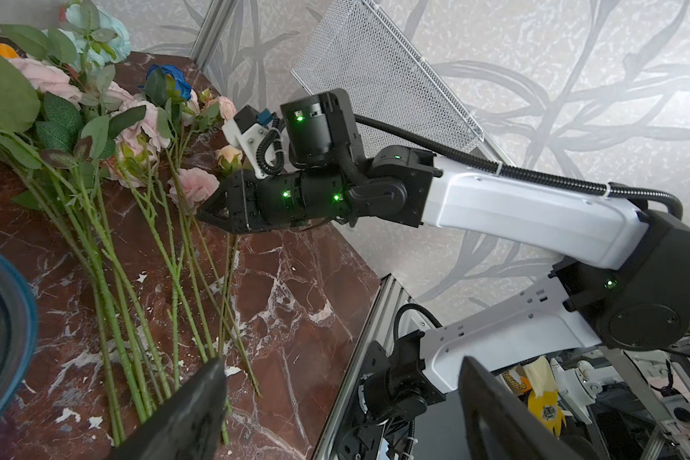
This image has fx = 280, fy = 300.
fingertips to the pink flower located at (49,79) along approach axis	0.293 meters
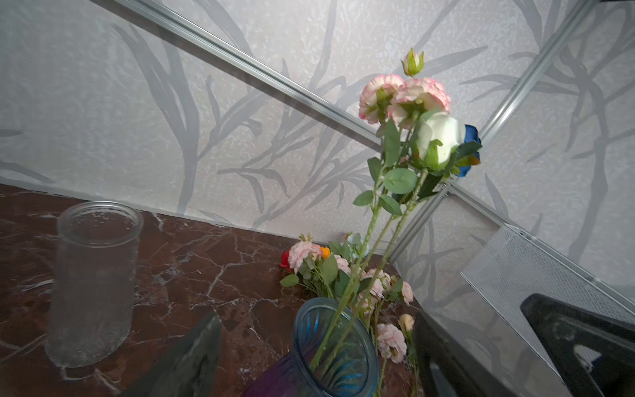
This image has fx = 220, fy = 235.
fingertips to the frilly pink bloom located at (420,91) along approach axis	0.244 meters
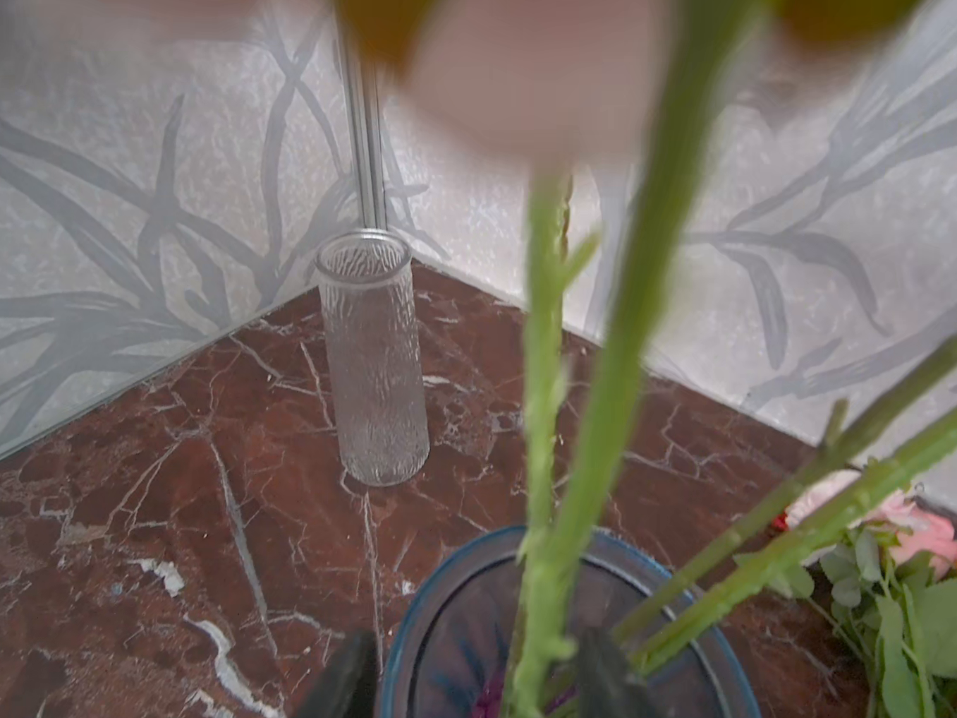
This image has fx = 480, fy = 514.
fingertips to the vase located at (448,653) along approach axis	0.036 meters
